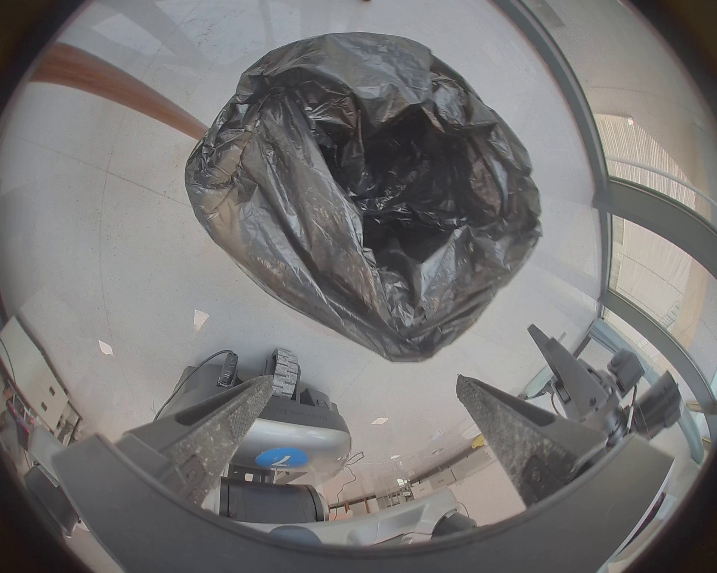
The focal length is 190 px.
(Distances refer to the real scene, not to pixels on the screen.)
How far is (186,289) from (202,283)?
47 millimetres

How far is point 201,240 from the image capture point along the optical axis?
308 mm

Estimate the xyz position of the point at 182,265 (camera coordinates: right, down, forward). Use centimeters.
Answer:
(-36.5, -4.2, 31.5)

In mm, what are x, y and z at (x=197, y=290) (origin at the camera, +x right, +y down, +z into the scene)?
(-351, 11, 347)

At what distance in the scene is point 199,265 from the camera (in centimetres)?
32.7

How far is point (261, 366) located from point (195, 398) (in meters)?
0.223

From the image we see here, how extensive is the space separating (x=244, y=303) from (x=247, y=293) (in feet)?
0.095

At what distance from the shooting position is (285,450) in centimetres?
27.2

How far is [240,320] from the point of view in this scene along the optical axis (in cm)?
40.7

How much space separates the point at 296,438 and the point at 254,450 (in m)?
0.078

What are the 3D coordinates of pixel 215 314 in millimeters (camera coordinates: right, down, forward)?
(-331, 67, 383)

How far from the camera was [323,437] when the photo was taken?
316mm

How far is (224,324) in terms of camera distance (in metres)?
0.399

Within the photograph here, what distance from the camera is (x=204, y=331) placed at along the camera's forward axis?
391 millimetres

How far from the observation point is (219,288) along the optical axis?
1.185ft

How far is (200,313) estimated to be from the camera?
14.57 inches

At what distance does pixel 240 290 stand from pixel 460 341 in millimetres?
734
